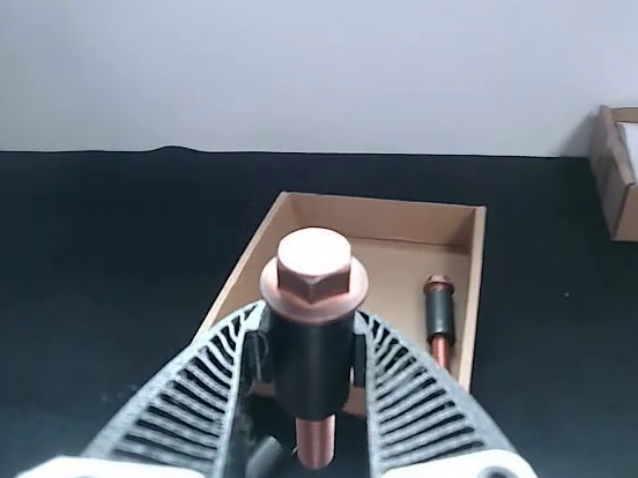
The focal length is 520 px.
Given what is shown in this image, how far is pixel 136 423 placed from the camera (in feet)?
0.293

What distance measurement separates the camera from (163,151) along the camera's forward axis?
1.858ft

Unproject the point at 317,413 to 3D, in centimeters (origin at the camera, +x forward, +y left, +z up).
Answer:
(13.0, 0.0, -4.3)

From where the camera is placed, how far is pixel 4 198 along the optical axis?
539mm

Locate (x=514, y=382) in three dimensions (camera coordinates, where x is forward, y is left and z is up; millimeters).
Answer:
(314, -116, -85)

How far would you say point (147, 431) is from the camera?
8.8 cm

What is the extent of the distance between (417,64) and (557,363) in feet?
0.857

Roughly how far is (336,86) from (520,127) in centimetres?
16.6

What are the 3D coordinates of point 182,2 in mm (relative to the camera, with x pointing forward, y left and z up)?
(448, 117, 203)

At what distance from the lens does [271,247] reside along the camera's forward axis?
381 millimetres

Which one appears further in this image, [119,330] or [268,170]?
[268,170]

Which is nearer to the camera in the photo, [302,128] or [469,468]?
[469,468]

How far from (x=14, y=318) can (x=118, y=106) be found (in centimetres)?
23.9

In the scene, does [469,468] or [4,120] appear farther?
[4,120]

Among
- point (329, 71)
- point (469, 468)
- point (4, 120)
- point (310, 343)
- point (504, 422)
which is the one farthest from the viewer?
point (4, 120)

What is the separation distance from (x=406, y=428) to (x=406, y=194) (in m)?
0.380

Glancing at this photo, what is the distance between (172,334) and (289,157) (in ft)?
0.734

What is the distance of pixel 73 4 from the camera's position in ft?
1.546

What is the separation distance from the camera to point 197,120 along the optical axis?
0.527m

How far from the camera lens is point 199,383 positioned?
0.330 feet

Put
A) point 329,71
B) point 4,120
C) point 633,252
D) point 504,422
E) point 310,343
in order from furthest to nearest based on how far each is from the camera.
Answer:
point 4,120, point 329,71, point 633,252, point 504,422, point 310,343

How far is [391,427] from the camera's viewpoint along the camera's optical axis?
0.303 ft
